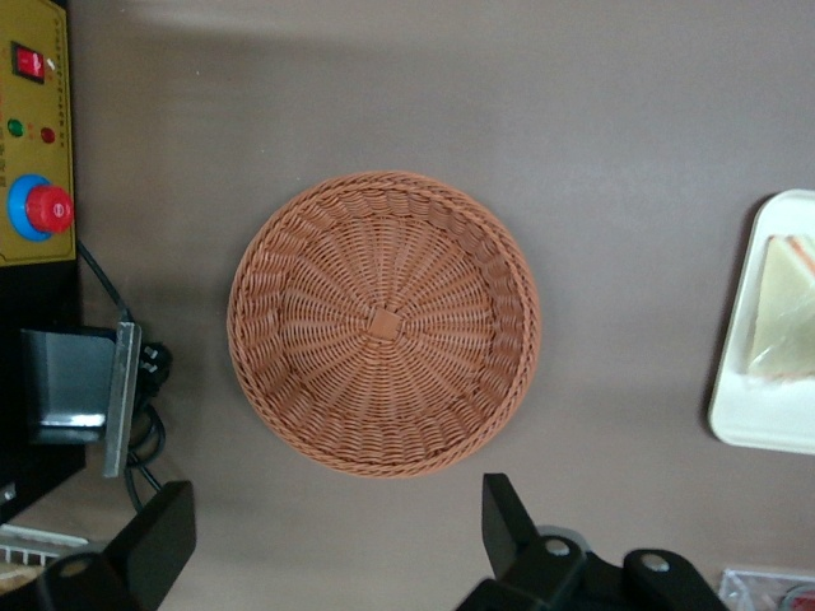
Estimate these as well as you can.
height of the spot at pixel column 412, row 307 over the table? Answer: 0.7 inches
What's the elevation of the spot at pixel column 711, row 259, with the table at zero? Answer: 0.0 inches
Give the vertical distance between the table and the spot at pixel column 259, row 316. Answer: 1.2 inches
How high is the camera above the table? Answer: 20.0 inches
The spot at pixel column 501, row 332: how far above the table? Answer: 0.9 inches
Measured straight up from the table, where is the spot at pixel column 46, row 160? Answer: 2.3 inches
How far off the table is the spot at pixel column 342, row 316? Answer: 0.6 inches
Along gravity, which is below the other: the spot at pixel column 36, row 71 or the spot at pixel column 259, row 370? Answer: the spot at pixel column 259, row 370
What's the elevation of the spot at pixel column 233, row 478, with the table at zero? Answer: 0.0 inches
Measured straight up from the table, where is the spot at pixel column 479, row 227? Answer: 2.2 inches
